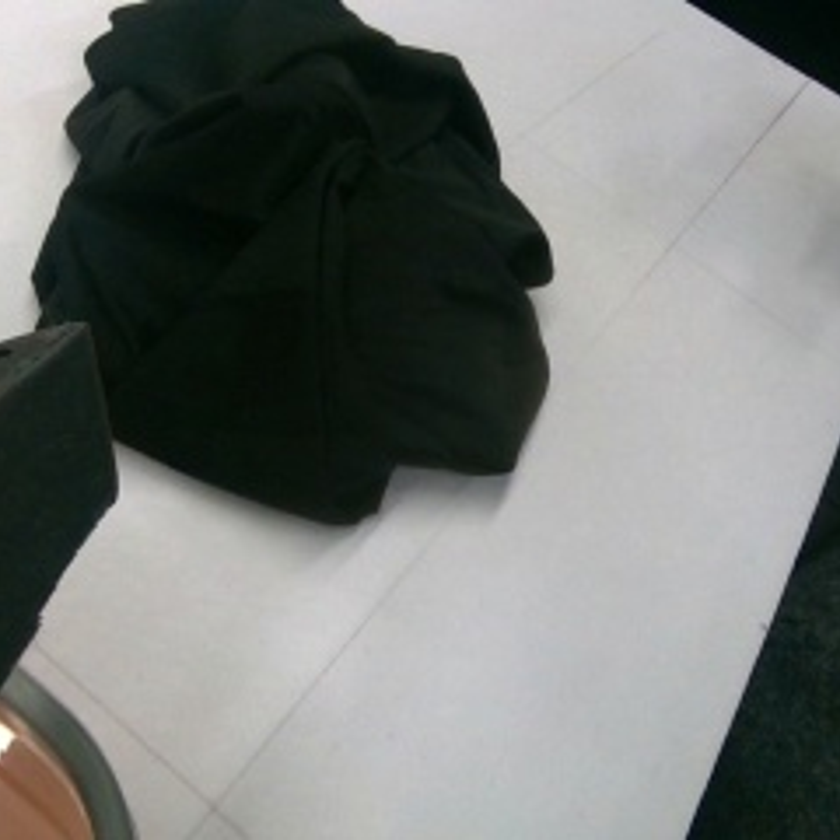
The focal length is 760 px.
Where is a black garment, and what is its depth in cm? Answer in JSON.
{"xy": [295, 253], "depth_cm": 21.7}
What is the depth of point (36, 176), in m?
0.272
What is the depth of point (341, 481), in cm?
21.8
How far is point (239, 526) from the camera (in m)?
0.221
